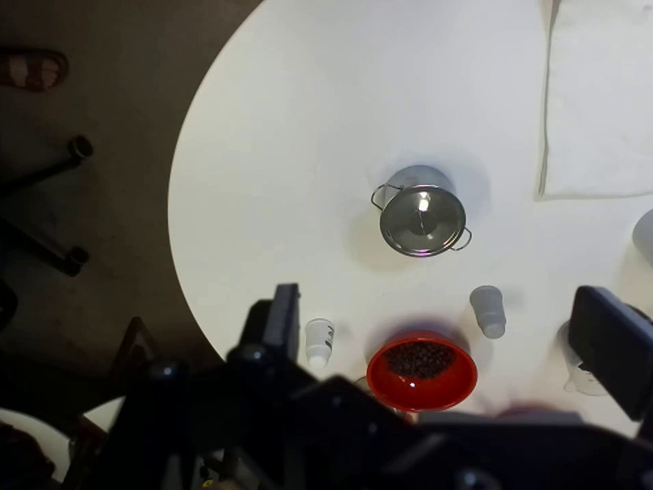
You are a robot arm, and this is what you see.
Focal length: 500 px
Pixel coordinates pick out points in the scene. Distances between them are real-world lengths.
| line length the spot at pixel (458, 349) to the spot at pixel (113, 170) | 130.5 cm |
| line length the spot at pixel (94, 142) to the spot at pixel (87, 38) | 31.4 cm |
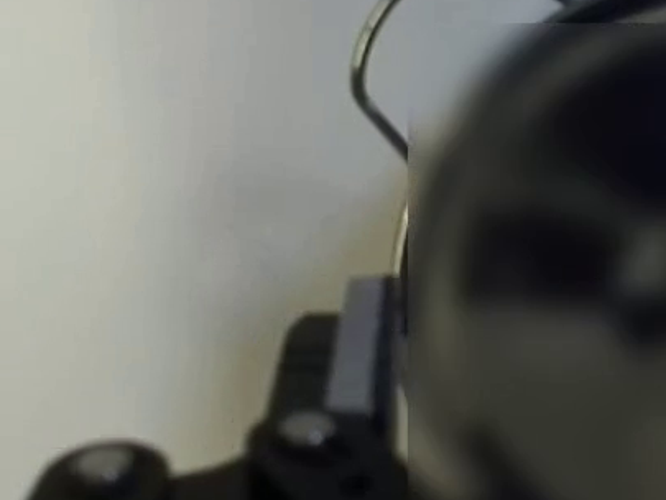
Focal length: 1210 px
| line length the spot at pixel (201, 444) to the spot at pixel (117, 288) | 3.9 cm |
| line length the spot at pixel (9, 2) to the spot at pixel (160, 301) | 6.8 cm |
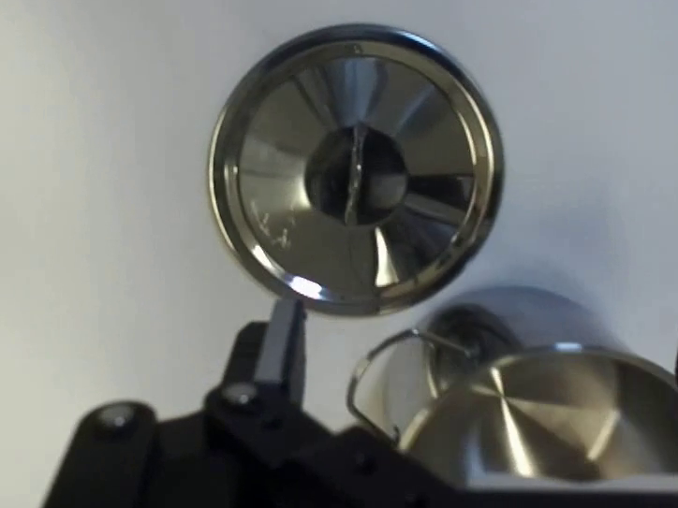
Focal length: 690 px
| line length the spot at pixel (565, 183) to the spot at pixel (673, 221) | 4.1 cm |
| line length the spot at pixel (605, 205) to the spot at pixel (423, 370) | 8.8 cm |
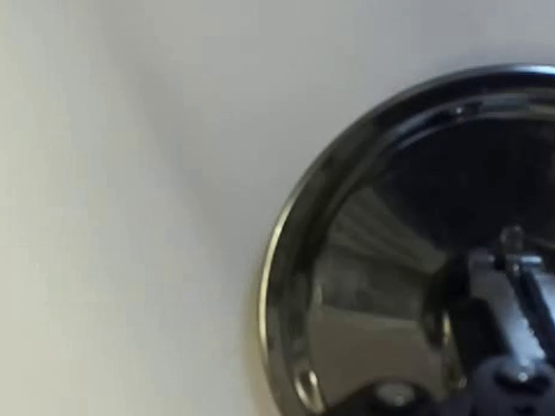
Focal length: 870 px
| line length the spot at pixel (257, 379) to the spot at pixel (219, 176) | 4.4 cm |
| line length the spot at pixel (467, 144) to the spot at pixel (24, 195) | 9.5 cm |
